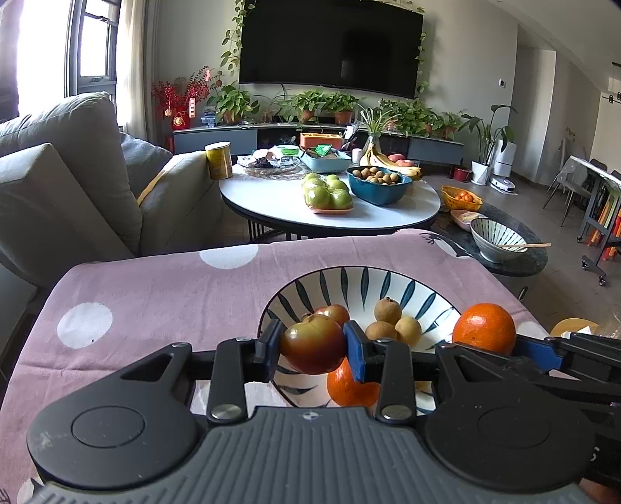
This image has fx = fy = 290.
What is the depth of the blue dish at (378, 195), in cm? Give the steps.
Physical size ~ 17.0 cm
Edges: (347, 175), (403, 194)
Apparent size = sqrt((403 - 347)**2 + (194 - 175)**2) = 59 px
Depth = focal length * physical size / apparent size = 290 * 17.0 / 59 = 83.6 cm
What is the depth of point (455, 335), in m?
0.144
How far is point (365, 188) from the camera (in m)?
0.781
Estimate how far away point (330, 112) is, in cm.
216.4
